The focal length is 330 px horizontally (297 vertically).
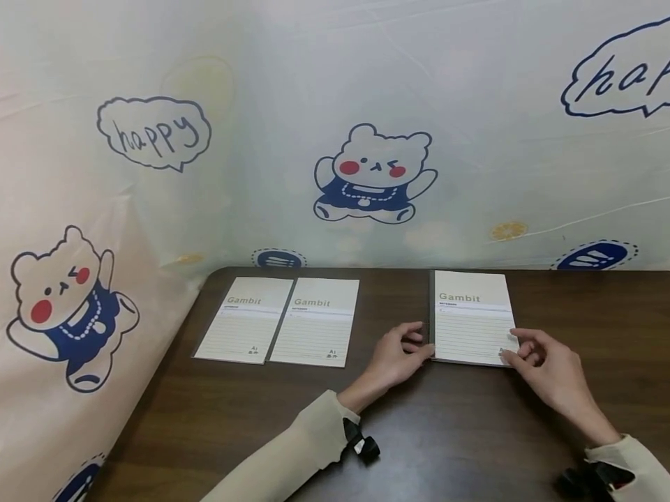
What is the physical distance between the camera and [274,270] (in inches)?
30.10

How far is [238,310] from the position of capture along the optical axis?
690 mm

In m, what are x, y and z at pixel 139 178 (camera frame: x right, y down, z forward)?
(-0.315, -0.130, 0.545)

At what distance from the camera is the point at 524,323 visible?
0.610 metres

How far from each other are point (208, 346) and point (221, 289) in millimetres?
159

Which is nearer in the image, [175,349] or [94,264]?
[94,264]

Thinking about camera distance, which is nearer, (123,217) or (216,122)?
(216,122)

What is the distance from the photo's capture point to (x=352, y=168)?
491 millimetres

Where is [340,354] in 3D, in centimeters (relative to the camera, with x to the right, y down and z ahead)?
(1.1, 20.4, 58.1)

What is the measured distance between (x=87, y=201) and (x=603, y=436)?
74.6cm

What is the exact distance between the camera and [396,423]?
0.498m

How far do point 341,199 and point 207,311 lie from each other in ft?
1.317

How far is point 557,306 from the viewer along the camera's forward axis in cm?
61.6

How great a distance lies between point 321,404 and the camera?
0.436m

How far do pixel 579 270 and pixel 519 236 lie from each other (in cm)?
19.9

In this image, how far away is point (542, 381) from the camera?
1.398 feet

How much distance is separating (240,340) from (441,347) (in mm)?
371

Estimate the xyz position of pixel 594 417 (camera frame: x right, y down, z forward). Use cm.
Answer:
(31.8, 22.7, 38.7)

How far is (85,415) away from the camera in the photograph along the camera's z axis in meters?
0.442

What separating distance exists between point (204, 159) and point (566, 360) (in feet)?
2.004

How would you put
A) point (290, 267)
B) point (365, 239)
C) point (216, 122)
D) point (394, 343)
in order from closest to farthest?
1. point (216, 122)
2. point (394, 343)
3. point (365, 239)
4. point (290, 267)

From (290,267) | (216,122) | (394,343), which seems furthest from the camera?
(290,267)

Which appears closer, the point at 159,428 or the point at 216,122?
the point at 216,122
